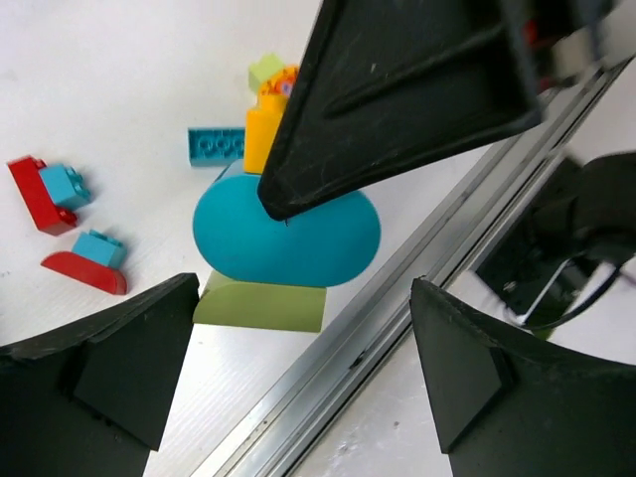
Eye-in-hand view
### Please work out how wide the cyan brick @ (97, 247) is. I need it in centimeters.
2.3 centimeters

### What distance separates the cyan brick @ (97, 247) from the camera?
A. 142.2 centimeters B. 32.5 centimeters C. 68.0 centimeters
B

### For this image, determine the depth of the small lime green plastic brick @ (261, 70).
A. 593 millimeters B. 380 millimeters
B

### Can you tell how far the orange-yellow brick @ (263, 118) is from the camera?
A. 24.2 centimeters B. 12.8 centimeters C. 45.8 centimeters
B

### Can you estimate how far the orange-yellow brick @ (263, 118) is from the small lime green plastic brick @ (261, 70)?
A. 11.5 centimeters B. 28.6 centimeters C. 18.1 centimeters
B

